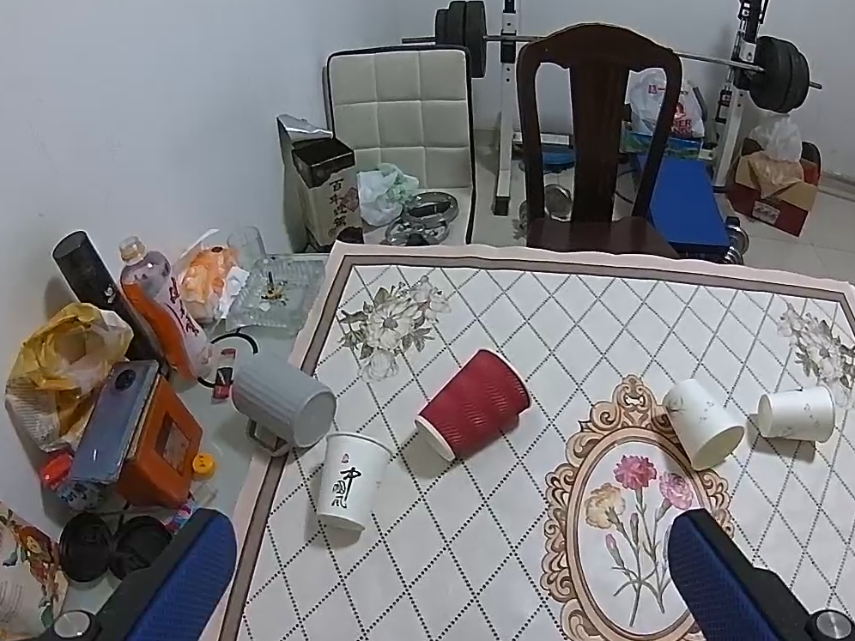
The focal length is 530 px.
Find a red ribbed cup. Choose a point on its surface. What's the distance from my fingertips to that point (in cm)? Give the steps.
Where the fingertips would meet: pixel (447, 495), depth ≈ 13.1 cm
Red ribbed cup: pixel (473, 405), depth ≈ 56.9 cm
Forward = object depth − fingertip depth = 56.9 − 13.1 = 43.8 cm
Right of the fingertips ≈ 2.7 cm
Down from the fingertips ≈ 1.7 cm
Total distance = √(forward² + right² + down²) = √(43.8² + 2.7² + 1.7²) = 43.9 cm
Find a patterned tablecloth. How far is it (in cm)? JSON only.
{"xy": [445, 601], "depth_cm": 49.6}
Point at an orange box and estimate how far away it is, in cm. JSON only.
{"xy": [162, 446], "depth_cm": 54.2}
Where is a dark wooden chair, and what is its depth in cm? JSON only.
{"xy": [596, 137], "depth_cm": 125.8}
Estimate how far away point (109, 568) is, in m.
0.504
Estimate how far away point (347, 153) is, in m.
1.169
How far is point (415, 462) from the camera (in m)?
0.602
